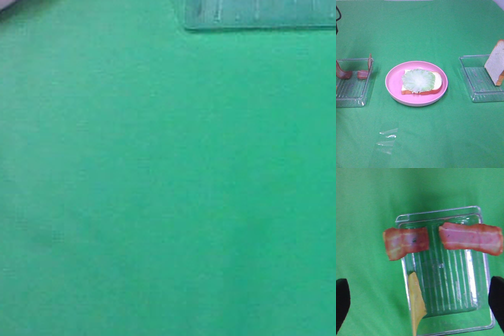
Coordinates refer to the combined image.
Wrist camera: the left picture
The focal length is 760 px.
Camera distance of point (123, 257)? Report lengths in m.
0.363 m
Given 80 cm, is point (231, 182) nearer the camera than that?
yep
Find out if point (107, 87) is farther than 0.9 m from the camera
nope
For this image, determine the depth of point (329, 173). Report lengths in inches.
14.4 in
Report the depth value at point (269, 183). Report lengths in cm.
36.9 cm
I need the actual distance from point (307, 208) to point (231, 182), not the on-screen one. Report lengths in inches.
1.6 in
